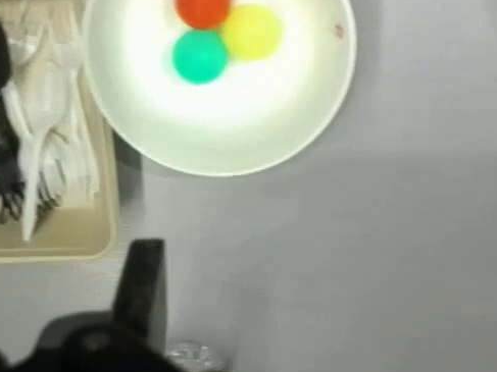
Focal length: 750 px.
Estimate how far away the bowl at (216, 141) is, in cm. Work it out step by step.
Real span ≈ 18.0 cm
Edges: (83, 43), (356, 43)
Span in pixels = 356 - 83 = 273 px
Distance = focal length · real span / span in pixels = 750 · 18.0 / 273 = 49.5 cm
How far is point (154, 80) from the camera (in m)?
0.546
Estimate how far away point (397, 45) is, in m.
0.556
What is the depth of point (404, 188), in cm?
60.0
